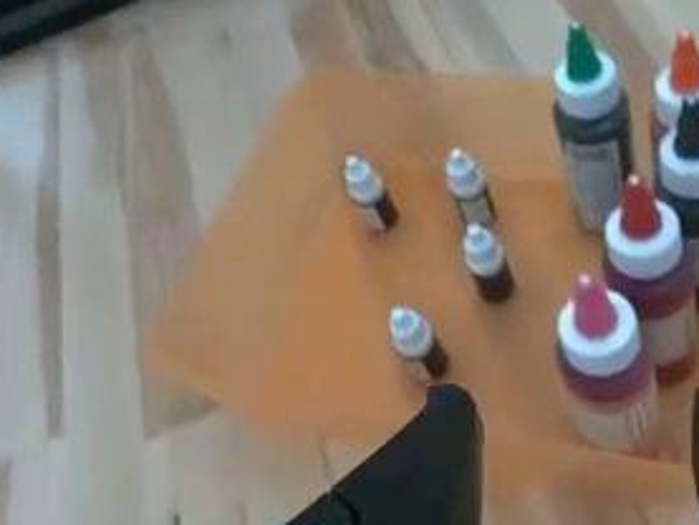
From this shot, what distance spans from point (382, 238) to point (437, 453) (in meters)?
0.375

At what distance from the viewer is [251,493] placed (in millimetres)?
394

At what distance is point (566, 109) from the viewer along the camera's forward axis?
0.347 metres

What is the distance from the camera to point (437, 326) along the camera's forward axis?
0.409m

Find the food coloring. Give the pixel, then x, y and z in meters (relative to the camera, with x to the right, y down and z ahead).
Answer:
(488,261), at (0.066, -0.001, 0.383)

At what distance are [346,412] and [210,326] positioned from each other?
7.6cm

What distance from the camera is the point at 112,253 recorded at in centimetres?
52.9

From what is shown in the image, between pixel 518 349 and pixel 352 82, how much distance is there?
172mm

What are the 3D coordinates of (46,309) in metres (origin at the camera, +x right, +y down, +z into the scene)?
(-0.173, 0.028, 0.519)

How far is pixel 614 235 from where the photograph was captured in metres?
0.287

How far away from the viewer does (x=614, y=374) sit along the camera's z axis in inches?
10.65

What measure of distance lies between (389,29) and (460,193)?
0.650 ft

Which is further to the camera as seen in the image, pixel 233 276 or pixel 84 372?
pixel 84 372

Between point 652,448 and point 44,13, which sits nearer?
point 652,448

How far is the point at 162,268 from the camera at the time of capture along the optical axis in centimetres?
50.4

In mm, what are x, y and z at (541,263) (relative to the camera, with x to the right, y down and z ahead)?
(98, 1, 408)

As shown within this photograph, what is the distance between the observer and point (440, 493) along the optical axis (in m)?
0.075

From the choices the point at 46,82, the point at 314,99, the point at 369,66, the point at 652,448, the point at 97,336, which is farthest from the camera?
the point at 46,82
